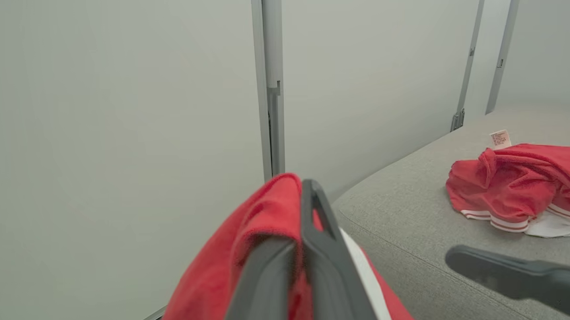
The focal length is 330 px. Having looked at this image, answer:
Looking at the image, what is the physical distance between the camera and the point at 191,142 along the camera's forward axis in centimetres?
64.6

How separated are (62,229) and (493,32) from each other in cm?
159.9

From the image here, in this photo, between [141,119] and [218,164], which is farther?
[218,164]

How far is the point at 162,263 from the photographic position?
0.678 metres

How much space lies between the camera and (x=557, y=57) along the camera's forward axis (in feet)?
3.700

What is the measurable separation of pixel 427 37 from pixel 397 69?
19.3cm

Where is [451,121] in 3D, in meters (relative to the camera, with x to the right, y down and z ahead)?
(0.782, -0.181, 1.465)

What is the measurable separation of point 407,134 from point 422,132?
0.414 ft

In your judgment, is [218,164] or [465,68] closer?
[218,164]

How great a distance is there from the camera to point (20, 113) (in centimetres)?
45.8

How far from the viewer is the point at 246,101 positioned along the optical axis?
2.315 ft

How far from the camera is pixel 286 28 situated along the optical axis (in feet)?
2.348

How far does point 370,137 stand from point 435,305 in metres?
0.721

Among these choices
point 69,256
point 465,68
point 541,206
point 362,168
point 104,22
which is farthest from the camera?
point 465,68

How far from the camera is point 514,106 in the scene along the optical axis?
94.2cm

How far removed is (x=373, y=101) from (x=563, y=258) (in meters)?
0.719

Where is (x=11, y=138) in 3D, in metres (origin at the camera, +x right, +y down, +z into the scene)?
(-0.377, -0.029, 0.459)

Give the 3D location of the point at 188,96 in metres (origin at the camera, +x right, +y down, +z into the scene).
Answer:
(-0.178, -0.118, 0.616)

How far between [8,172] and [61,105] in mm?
118

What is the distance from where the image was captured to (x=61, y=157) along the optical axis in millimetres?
507

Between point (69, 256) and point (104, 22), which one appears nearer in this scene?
point (104, 22)

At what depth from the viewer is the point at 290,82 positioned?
0.772 meters

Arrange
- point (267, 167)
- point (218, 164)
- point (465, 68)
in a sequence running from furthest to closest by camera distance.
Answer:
point (465, 68) → point (267, 167) → point (218, 164)
